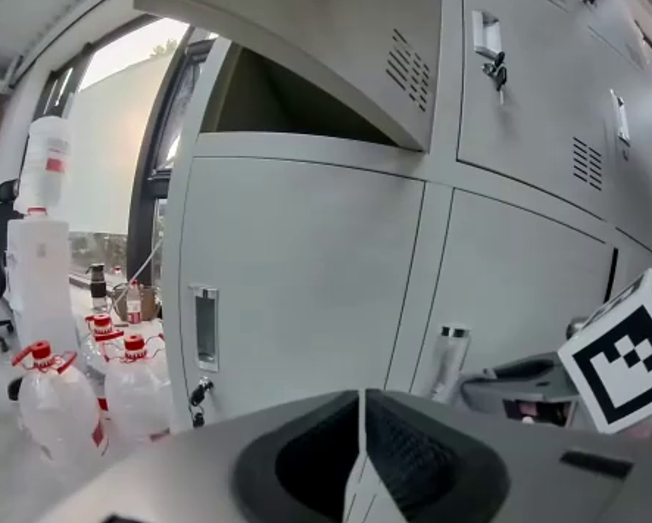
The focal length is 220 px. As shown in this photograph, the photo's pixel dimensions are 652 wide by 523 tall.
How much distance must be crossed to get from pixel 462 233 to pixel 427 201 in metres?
0.050

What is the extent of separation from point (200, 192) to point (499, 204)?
0.325m

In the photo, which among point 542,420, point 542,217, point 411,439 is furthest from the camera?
point 542,217

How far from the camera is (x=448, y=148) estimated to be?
19.8 cm

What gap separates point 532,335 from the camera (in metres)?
0.192

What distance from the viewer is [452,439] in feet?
0.164

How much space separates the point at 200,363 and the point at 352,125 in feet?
1.055

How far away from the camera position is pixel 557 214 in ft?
0.595

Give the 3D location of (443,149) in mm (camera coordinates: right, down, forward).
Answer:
(117, -119, 199)

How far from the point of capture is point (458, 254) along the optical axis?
20.2 centimetres

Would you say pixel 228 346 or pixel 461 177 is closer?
pixel 461 177

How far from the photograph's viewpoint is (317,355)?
0.226 m

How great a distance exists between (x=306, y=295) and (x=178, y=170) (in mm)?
211

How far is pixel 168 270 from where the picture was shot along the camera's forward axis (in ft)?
0.800

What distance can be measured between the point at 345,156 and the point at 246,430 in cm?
22.5

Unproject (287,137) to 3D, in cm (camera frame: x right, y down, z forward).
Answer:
(-4.2, -12.8, 21.9)

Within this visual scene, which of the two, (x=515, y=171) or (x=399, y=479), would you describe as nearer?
(x=399, y=479)

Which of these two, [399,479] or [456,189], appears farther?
[456,189]

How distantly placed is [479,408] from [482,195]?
22.1 centimetres

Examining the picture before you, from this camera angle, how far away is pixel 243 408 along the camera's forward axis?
0.243 m

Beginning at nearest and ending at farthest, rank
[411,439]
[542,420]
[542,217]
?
[411,439] < [542,420] < [542,217]

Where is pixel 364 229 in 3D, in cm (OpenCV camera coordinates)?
(3.7, -3.2, 21.4)

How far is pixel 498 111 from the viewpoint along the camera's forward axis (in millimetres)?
187
